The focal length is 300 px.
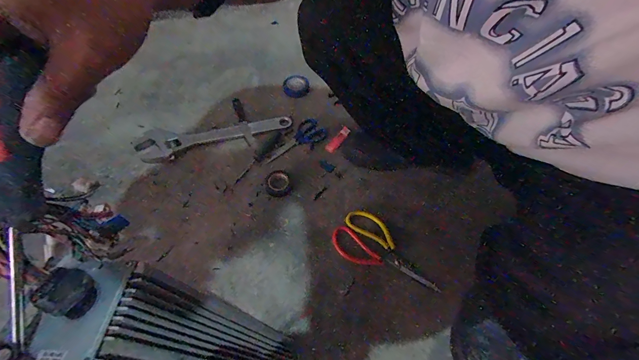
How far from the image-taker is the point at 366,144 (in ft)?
2.215

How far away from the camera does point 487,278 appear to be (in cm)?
49.1

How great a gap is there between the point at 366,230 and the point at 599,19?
0.477 m

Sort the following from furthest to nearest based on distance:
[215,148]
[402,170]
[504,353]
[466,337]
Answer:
[215,148] → [402,170] → [466,337] → [504,353]

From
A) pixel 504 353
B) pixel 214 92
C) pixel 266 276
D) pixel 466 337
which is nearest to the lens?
pixel 504 353

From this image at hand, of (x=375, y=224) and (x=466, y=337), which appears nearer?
(x=466, y=337)

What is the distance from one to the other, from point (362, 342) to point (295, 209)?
0.889 feet

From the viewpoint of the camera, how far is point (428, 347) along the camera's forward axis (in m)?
0.485

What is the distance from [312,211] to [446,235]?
10.16 inches

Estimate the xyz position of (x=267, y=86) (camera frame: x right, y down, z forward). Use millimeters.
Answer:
(-140, -250, 802)

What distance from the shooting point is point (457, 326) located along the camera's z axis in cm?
48.5

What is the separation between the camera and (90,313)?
21.8 centimetres

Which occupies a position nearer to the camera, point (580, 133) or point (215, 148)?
point (580, 133)

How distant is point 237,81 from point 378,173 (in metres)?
0.468

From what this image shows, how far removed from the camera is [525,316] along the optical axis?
431 mm

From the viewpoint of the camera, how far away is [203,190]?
2.099 feet

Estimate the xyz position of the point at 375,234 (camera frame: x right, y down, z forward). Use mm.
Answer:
(109, 105, 583)

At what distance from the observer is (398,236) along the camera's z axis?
22.70 inches

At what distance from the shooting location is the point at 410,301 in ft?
1.720

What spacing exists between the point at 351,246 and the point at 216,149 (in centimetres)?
37.4

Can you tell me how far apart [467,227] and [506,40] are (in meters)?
0.415

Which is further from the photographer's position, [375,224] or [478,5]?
[375,224]

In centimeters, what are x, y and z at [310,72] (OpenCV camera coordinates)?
(-2.4, -28.9, 80.5)
